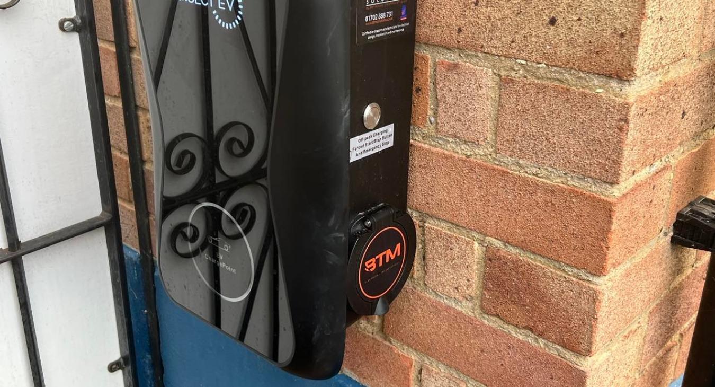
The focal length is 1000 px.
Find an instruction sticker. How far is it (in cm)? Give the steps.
Pixel: (372, 142)
Edge pixels: (350, 153), (394, 131)
Apparent span = sqrt((394 - 350)^2 + (153 - 131)^2) = 49 px
Real span ≈ 4.2 cm
Depth = focal length * real span / apparent span = 1000 * 4.2 / 49 = 85.7 cm
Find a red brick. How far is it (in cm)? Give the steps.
Pixel: (535, 210)
Edge pixels: (411, 182), (653, 235)
Apparent span = sqrt((653 - 411)^2 + (235 - 182)^2) = 248 px
Real span ≈ 21.1 cm
Depth = focal length * real span / apparent span = 1000 * 21.1 / 248 = 85.1 cm
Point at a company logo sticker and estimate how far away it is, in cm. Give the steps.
Pixel: (382, 262)
Edge pixels: (368, 298), (396, 227)
Apparent span = sqrt((396 - 368)^2 + (298 - 227)^2) = 76 px
Real span ≈ 6.8 cm
Depth = focal length * real span / apparent span = 1000 * 6.8 / 76 = 89.5 cm
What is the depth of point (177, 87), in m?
0.921
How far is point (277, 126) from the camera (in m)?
0.830
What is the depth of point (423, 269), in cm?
96.2
